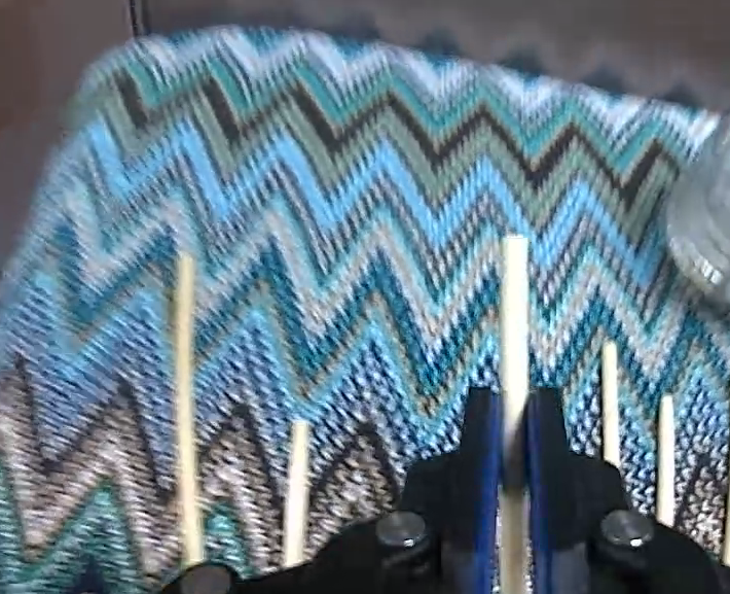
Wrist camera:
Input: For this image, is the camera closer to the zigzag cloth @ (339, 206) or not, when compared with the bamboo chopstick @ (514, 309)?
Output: No.
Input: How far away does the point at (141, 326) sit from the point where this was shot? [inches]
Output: 8.6
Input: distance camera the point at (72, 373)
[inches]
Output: 7.9
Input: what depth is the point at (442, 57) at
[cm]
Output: 32.1
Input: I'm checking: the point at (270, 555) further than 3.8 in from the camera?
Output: Yes.
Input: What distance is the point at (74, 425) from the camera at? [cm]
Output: 19.4
